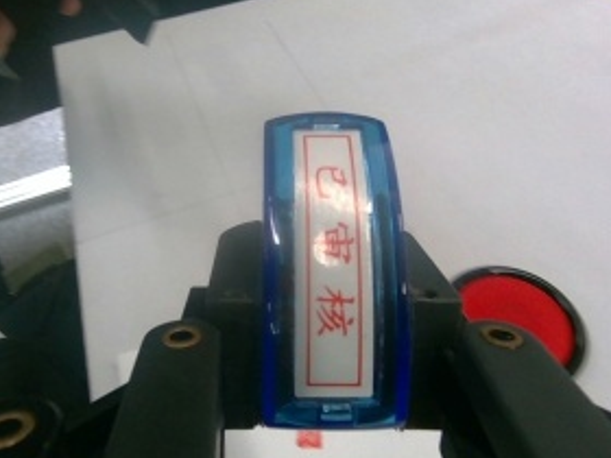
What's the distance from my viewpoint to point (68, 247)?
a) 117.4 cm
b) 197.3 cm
a)
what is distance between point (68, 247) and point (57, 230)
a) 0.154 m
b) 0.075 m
b)
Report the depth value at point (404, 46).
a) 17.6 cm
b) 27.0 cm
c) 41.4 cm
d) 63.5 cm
c)
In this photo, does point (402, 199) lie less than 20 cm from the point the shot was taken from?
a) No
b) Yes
a)
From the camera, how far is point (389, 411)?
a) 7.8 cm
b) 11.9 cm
a)
